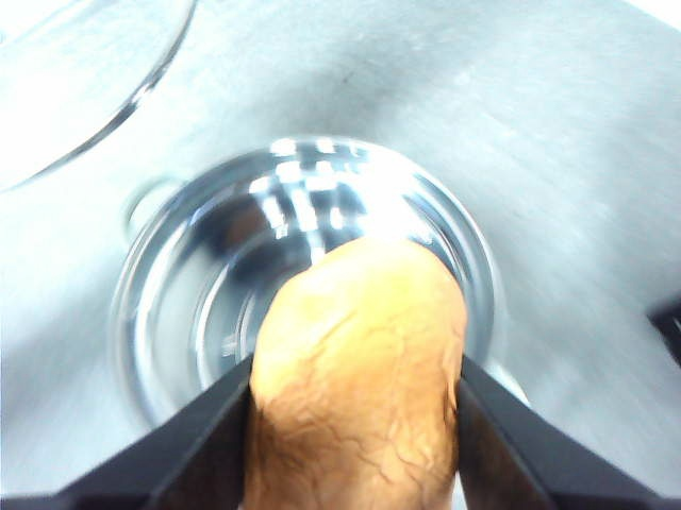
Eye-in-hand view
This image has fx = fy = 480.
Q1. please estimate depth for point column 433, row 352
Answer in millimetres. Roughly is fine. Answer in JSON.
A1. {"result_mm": 98}

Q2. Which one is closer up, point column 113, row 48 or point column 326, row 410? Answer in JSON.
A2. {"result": "point column 326, row 410"}

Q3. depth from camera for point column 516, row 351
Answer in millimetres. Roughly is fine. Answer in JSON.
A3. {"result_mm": 406}

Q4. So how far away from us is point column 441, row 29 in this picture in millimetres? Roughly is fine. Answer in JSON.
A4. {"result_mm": 540}

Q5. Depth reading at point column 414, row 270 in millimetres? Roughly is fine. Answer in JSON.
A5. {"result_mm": 105}

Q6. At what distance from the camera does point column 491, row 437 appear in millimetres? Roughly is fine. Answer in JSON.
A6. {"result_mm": 86}

